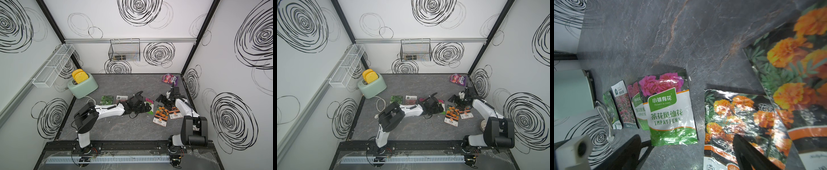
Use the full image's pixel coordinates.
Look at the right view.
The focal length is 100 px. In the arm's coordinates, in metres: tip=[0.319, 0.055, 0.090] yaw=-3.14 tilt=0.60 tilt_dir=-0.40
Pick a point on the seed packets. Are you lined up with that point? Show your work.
Seed packets: at (672, 111)
Going straight down, the gripper lands at: (713, 107)
Error right in the picture ≈ -0.075 m
Error up in the picture ≈ -0.022 m
Picture right, in the arm's axes = (cos(yaw), sin(yaw)) = (cos(-3.14), sin(-3.14)) = (-1.000, -0.002)
Picture up, in the arm's axes = (-sin(yaw), cos(yaw)) = (0.002, -1.000)
Move = error right × picture right + error up × picture up = -0.075 × (-1.000, -0.002) + (-0.022) × (0.002, -1.000) = (0.075, 0.022) m
New position = tip + move = (0.319, 0.055) + (0.075, 0.022) = (0.394, 0.077) m
Distance to move = √(0.075² + 0.022²) = 0.078 m
Lined up (within 0.02 m)? 0.078 ≥ 0.02, so no
